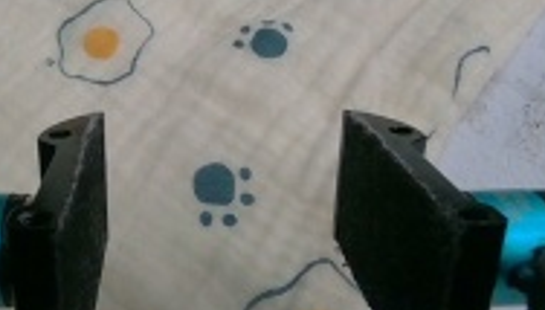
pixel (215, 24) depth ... 19.0 centimetres
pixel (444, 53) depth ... 19.2 centimetres
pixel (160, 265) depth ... 14.5 centimetres
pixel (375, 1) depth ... 20.2 centimetres
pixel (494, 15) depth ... 20.3 centimetres
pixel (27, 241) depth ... 6.9 centimetres
